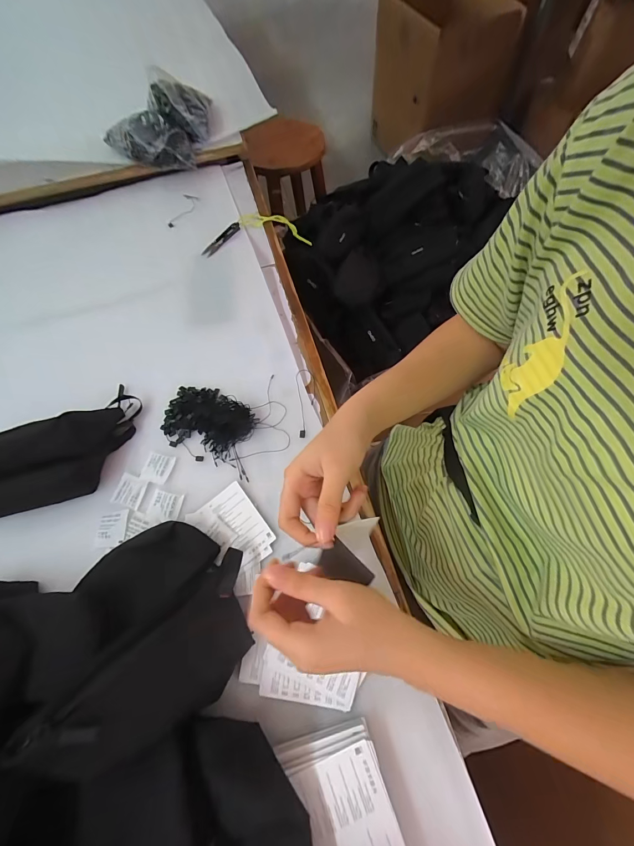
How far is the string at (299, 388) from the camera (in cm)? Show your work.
Edges: (303, 369), (303, 438)
True size: about 9.8 cm
Size in pixels = 438 - 369 = 69 px
Focal length: about 340 px
Distance from the camera = focal length * true size / size in pixels = 340 * 9.8 / 69 = 48.3 cm
